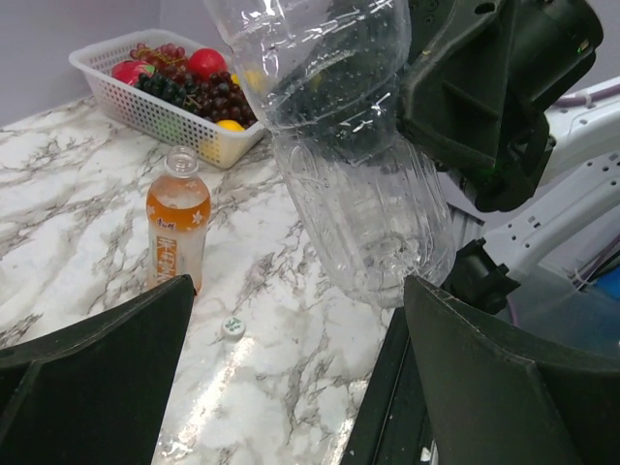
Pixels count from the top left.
**Question:** At what distance from the camera does the orange label at column 177, row 229 appear?
**Answer:** approximately 37.8 cm

**Question:** At what distance from the camera does the tiny white round cap at column 232, row 327 appear?
**Answer:** approximately 47.7 cm

**Question:** At what distance from the camera does the spot at column 169, row 164 appear?
**Answer:** approximately 35.4 cm

**Question:** At what distance from the camera does the spot at column 198, row 40 appear?
**Answer:** approximately 82.8 cm

**Question:** At what distance from the camera does the spot at column 32, row 351 appear?
**Answer:** approximately 7.8 cm

**Question:** At what distance from the camera does the spot at column 435, row 293 appear?
**Answer:** approximately 12.1 cm

**Question:** What's the camera's distance to the spot at column 220, row 317?
**Answer:** approximately 49.3 cm

**Question:** Please identify which of the spot at column 125, row 417 and the spot at column 597, row 330 is nearest the camera.
**Answer:** the spot at column 125, row 417

